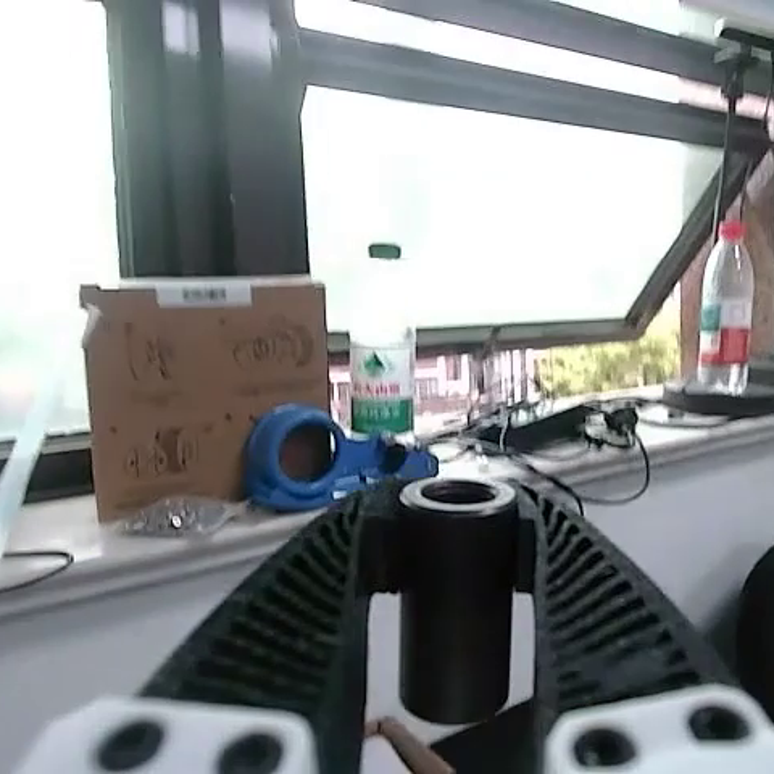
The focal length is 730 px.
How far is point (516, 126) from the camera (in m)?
0.971
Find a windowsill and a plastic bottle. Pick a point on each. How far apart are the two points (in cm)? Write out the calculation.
Windowsill: at (112, 563), depth ≈ 52.8 cm
Plastic bottle: at (728, 289), depth ≈ 87.5 cm
Gap across the image ≈ 61.1 cm
Depth gap = 87.5 - 52.8 = 34.7 cm
Total distance = √(gap across the image² + depth gap²) = √(61.1² + 34.7²) = 70.3 cm
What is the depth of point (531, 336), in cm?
116.4
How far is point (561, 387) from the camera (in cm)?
121.3
